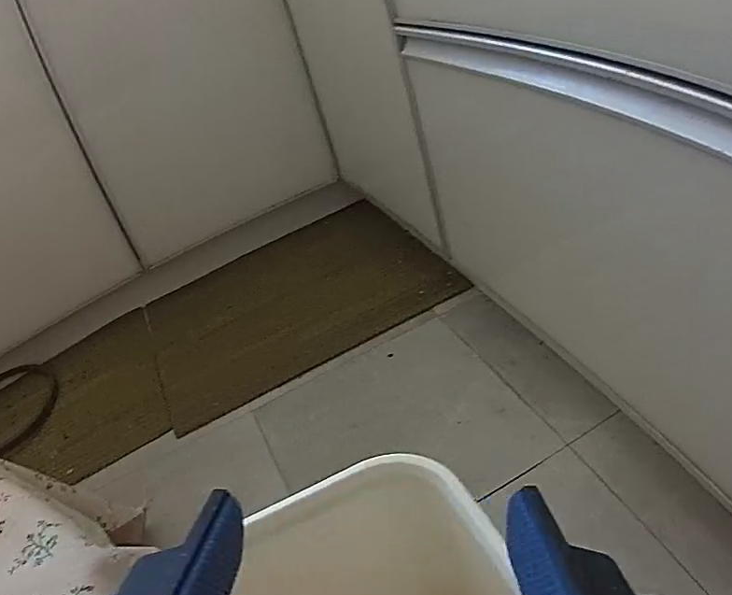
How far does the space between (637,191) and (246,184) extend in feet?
2.51

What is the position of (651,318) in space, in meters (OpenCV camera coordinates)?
(0.227, 0.013, 0.421)

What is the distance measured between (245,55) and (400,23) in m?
0.41

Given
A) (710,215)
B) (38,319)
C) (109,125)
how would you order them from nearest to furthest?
(710,215)
(109,125)
(38,319)

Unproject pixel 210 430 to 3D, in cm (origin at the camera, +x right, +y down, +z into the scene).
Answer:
(-21.4, 17.9, 75.6)

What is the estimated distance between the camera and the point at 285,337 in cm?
87.3

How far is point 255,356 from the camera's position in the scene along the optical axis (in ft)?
2.81

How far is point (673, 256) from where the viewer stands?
36.5 cm

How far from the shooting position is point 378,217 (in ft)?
3.56

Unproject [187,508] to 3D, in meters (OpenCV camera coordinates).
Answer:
(-0.224, 0.258, 0.659)

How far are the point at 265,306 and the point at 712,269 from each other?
734 millimetres

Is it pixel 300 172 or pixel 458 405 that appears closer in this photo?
pixel 458 405

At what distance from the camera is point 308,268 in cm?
100.4

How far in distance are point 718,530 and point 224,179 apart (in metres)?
0.91

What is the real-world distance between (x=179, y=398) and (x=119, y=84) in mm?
512

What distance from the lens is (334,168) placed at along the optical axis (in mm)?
1068

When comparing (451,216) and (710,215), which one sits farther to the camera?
(451,216)

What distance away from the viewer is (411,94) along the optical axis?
64.0 cm

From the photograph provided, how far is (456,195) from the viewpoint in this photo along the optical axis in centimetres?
66.5

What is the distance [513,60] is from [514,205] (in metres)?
0.15

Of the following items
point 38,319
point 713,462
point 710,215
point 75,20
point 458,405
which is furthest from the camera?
point 38,319

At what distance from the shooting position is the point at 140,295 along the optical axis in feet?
3.40

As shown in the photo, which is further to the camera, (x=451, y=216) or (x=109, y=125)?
(x=109, y=125)
